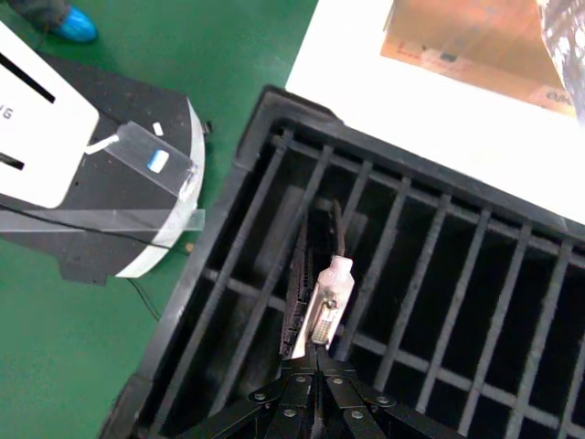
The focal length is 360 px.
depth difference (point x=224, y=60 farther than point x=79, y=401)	19 centimeters.
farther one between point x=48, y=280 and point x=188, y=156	Point x=48, y=280.
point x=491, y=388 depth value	30 centimeters.
